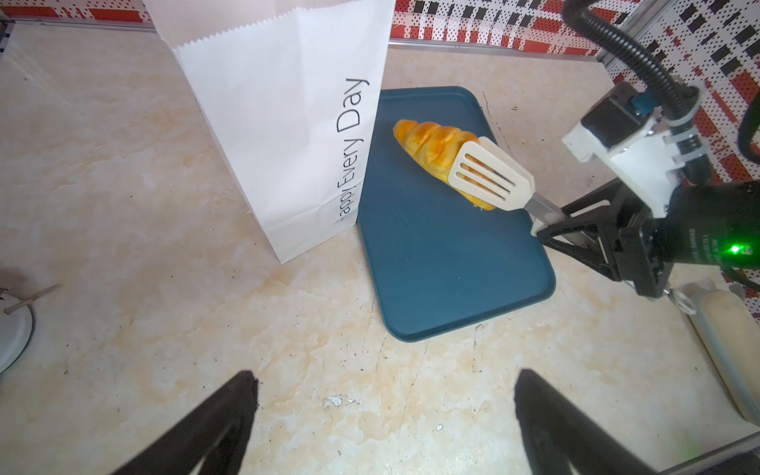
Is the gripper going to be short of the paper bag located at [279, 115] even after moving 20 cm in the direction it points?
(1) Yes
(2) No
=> (2)
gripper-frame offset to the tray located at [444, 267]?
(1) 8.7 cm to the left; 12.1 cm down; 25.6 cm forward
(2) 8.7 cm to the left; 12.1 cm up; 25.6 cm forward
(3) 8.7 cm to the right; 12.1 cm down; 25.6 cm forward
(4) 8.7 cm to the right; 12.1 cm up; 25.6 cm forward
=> (3)
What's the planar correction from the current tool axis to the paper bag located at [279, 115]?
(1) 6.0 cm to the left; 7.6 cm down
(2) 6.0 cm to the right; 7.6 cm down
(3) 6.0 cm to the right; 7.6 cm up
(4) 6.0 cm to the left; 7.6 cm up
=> (4)
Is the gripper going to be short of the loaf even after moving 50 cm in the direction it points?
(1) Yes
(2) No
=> (2)
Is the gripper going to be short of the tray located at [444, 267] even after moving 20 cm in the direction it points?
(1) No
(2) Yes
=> (2)
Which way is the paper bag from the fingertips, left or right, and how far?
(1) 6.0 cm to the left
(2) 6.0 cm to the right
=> (1)
